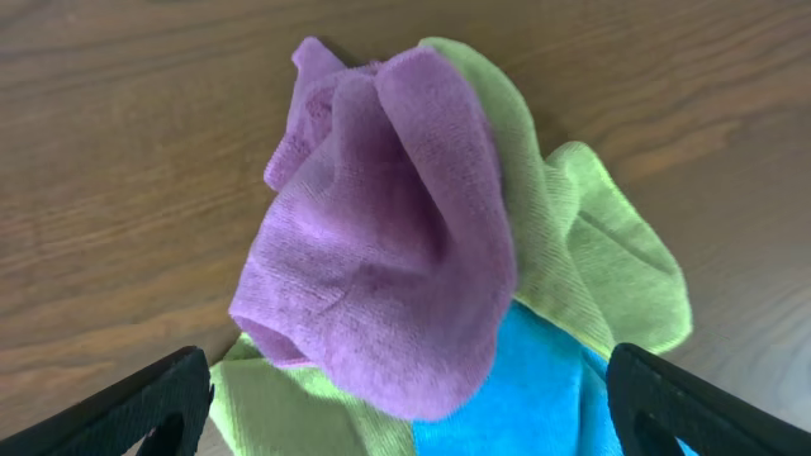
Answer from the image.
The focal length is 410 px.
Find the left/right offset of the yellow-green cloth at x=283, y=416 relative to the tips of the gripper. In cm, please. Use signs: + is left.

6.8

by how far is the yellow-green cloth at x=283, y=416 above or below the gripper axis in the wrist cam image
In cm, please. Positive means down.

12.3

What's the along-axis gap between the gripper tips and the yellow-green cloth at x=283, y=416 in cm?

9.5

